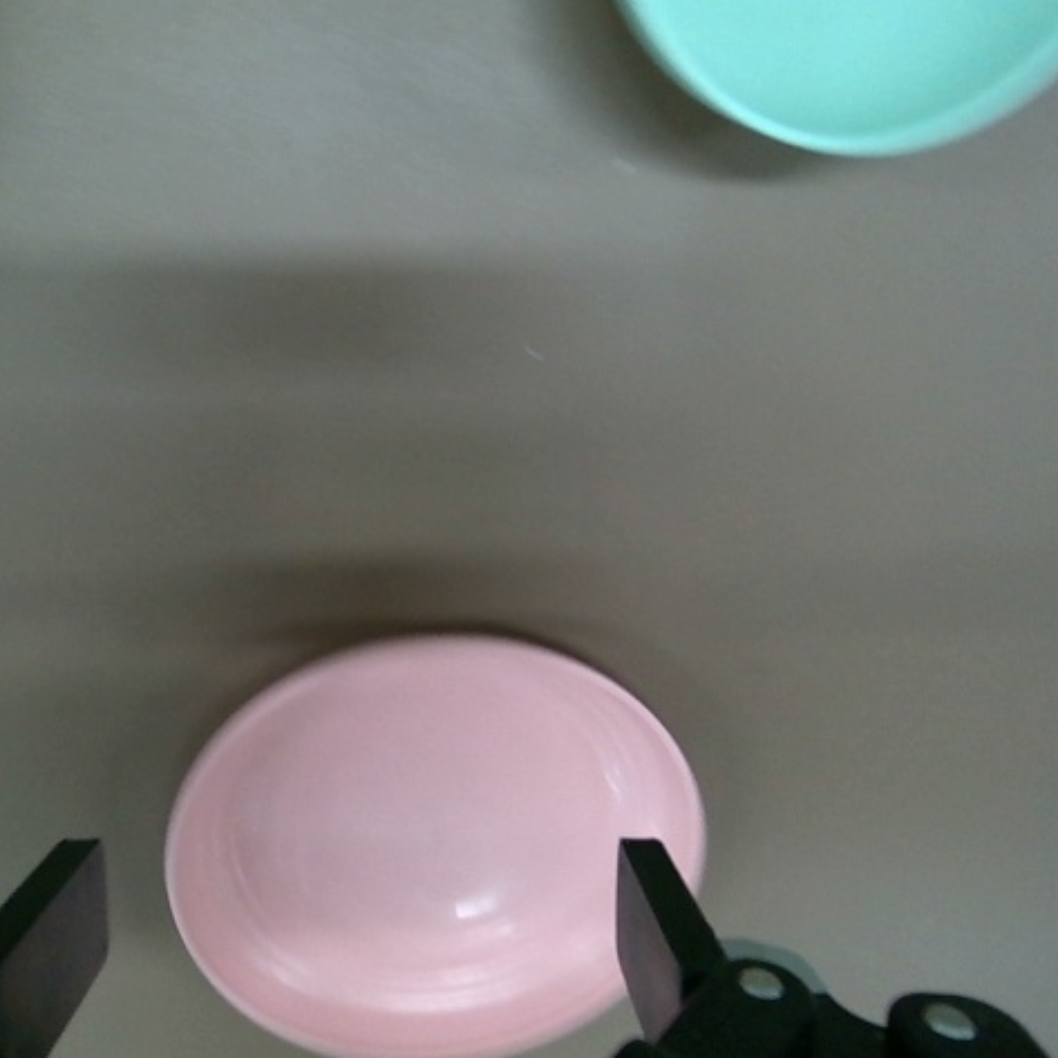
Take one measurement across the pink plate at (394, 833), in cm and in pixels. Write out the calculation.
Actual size ≈ 19.9 cm
Opposite edges: (168, 846), (703, 846)
Size in the image = 703 − 168 = 535 px
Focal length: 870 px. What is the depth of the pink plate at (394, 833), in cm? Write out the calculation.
Distance from the camera = focal length × actual size ÷ size in the image = 870 × 19.9 ÷ 535 = 32.4 cm
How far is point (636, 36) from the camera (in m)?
0.244
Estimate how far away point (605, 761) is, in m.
0.327
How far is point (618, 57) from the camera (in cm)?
24.5
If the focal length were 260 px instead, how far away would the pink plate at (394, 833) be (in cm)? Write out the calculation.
Distance from the camera = focal length × actual size ÷ size in the image = 260 × 19.9 ÷ 535 = 9.7 cm
